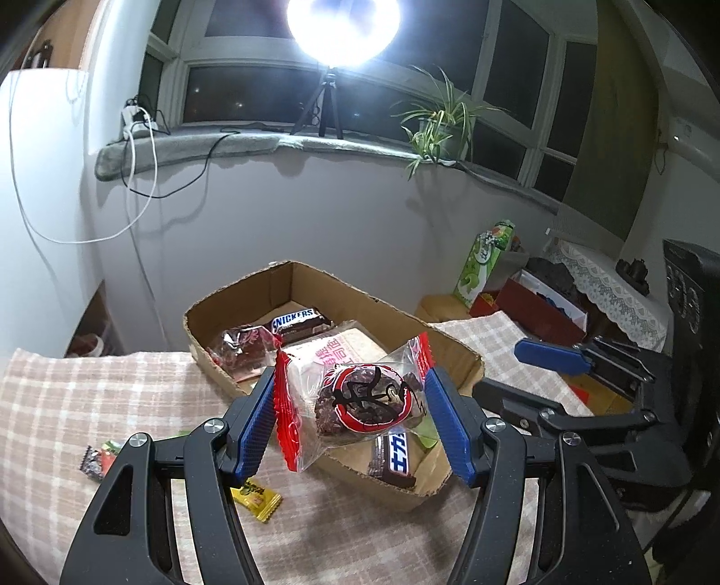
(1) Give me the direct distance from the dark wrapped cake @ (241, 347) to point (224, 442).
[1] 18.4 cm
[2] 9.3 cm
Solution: [1] 18.4 cm
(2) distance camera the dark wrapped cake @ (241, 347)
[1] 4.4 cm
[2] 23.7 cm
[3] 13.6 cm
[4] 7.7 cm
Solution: [2] 23.7 cm
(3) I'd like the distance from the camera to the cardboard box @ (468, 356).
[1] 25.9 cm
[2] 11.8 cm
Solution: [1] 25.9 cm
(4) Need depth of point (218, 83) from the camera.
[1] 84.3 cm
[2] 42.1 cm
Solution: [1] 84.3 cm
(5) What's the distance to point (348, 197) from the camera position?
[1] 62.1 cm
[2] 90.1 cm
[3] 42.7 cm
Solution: [1] 62.1 cm
